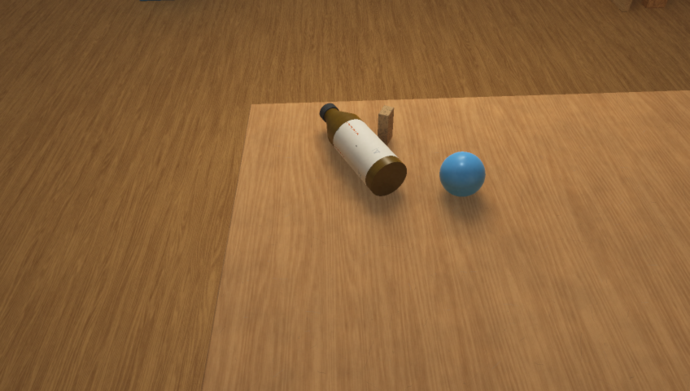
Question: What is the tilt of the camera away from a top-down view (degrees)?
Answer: Approximately 46°.

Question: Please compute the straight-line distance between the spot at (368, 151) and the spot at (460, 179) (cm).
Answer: Approximately 13.3 cm.

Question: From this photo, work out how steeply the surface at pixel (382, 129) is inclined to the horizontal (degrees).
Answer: Approximately 90°.

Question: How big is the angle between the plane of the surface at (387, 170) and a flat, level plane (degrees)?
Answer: Approximately 90°.

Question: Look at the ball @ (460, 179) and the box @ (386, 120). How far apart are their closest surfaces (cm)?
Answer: Approximately 11.1 cm.

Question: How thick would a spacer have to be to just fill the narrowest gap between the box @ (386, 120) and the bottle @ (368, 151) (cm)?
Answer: Approximately 1.7 cm.

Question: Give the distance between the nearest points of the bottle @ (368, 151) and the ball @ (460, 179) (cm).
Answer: Approximately 4.6 cm.

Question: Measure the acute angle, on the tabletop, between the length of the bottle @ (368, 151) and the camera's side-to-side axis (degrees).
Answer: Approximately 62°.

